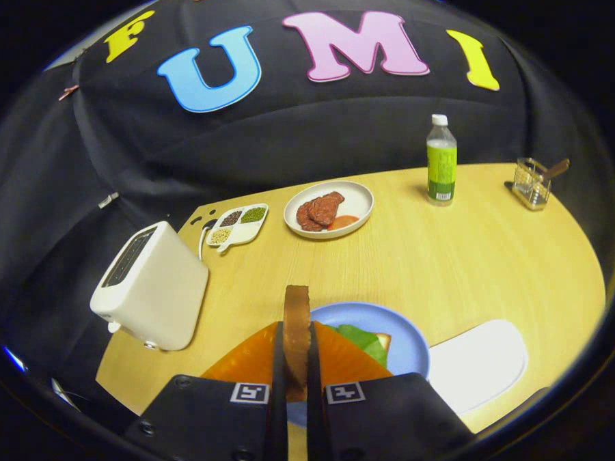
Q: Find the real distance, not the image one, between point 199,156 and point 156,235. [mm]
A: A string stretched from point 199,156 to point 156,235 would measure 476 millimeters.
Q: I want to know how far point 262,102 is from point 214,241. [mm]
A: Straight-line distance, point 262,102 to point 214,241: 453 millimeters.
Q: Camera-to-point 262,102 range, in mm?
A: The z-distance from the camera to point 262,102 is 519 millimeters.
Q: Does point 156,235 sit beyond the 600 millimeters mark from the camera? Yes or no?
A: no
